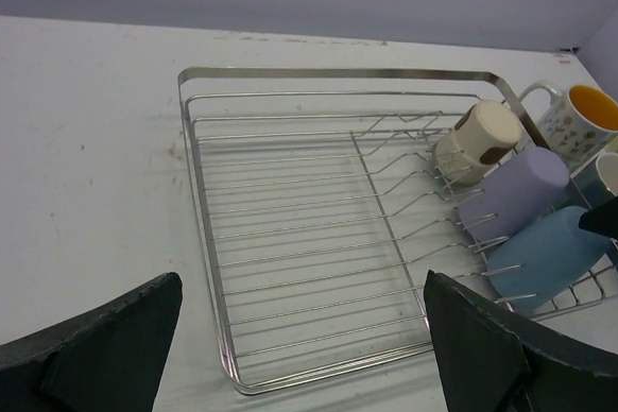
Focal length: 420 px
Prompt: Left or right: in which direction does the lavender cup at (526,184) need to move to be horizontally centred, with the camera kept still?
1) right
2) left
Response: 2) left

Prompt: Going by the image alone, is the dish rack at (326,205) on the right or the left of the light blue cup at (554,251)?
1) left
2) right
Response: 1) left

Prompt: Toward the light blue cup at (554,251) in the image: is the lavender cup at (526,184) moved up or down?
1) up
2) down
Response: 2) down

